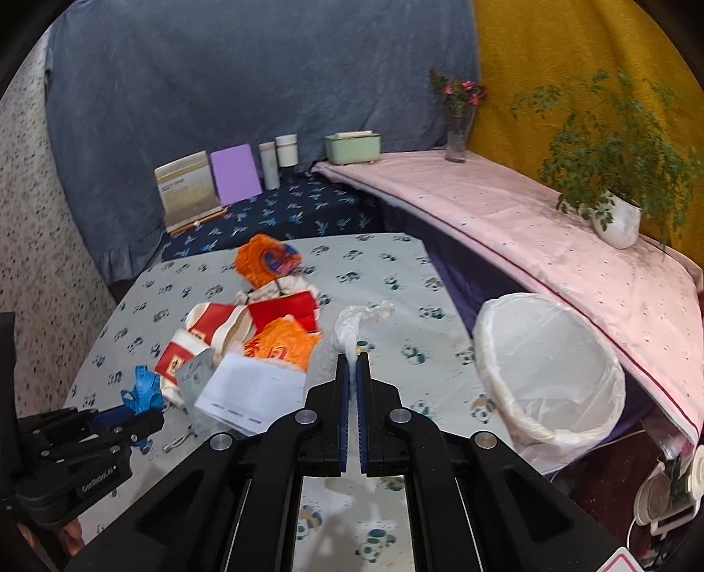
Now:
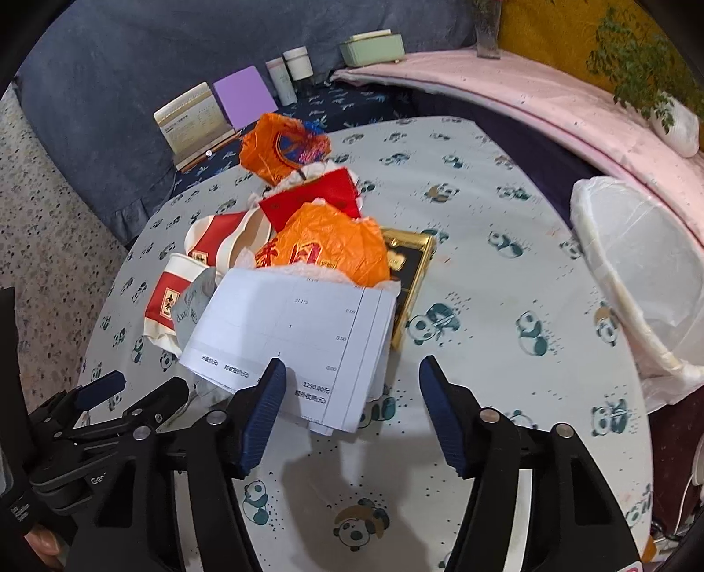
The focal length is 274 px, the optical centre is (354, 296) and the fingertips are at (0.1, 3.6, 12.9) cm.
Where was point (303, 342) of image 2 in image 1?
[276, 403]
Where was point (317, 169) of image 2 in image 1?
[289, 282]
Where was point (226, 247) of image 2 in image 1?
[221, 333]
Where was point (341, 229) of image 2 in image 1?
[301, 341]
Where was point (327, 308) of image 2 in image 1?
[291, 384]
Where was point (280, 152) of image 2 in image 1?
[263, 263]
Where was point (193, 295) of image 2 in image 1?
[198, 365]
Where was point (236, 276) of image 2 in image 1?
[233, 361]
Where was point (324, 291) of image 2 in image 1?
[290, 375]
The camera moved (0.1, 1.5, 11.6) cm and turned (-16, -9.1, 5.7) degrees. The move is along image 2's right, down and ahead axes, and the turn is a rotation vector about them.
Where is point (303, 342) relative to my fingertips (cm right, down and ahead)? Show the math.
In image 1: (276, 403)
Lens distortion: too large to triangulate
Estimated depth ≈ 13.6 cm
Right of the camera = (x - centre x) · depth / focal length = (303 - 354) · 13.6 / 274 = -2.5 cm
Down from the camera = (y - centre y) · depth / focal length = (342 - 296) · 13.6 / 274 = 2.3 cm
Offset = (right, down, depth) - fingertips = (-2.5, 2.3, 13.6) - (0.1, 3.6, 12.9) = (-2.6, -1.3, 0.7) cm
Is that point where the fingertips would close? maybe
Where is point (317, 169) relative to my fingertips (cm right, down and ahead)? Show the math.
In image 1: (289, 282)
Lens distortion: too large to triangulate
Estimated depth ≈ 27.6 cm
Right of the camera ≈ -4.1 cm
Down from the camera ≈ -13.9 cm
Offset = (right, down, depth) - fingertips = (-4.1, -13.9, 27.6) - (0.1, 3.6, 12.9) = (-4.2, -17.5, 14.7) cm
Is that point where the fingertips would close? no
